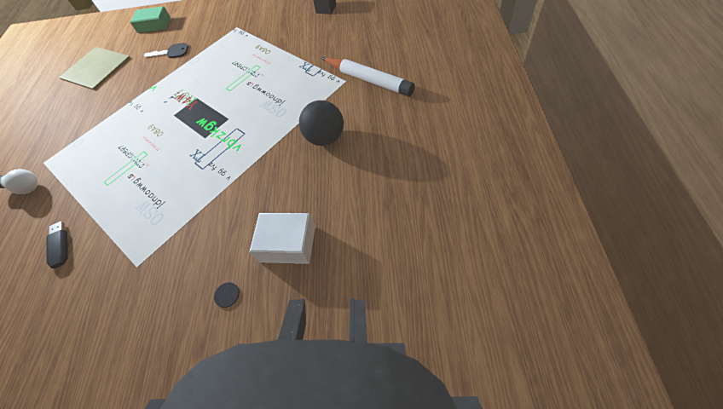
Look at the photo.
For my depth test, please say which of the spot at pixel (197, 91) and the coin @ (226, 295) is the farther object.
spot at pixel (197, 91)
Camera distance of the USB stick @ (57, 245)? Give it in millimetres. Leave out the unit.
345
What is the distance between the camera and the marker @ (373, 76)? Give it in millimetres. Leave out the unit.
413
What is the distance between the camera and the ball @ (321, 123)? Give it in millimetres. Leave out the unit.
348
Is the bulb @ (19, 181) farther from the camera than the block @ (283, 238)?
yep
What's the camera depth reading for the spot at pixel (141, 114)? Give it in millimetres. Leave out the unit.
443
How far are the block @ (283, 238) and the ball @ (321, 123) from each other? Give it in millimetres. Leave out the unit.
119
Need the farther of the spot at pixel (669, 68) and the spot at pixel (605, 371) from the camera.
spot at pixel (669, 68)
